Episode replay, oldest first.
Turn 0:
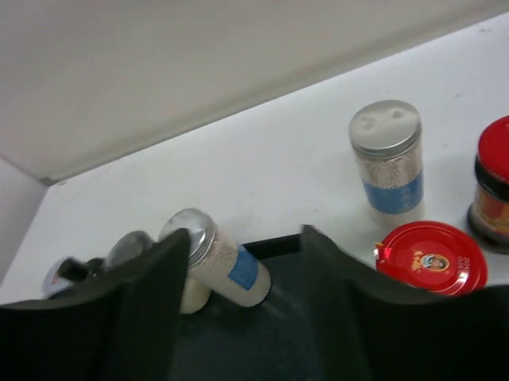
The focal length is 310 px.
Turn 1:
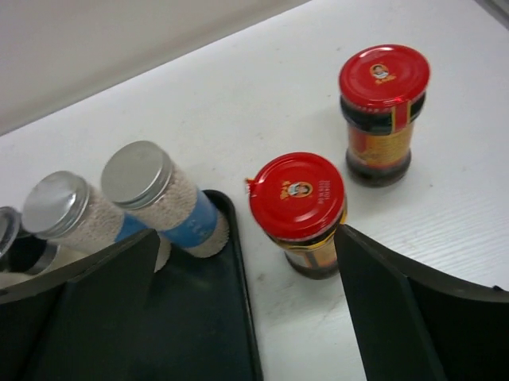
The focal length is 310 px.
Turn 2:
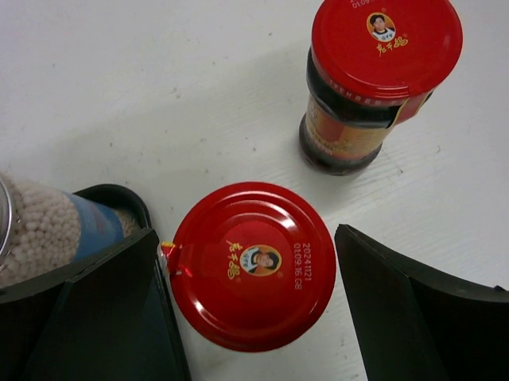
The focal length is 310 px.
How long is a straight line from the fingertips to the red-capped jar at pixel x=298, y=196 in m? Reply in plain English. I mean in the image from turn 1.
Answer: I estimate 0.070 m.
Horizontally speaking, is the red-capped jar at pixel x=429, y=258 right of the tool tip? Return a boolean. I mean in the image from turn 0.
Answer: True
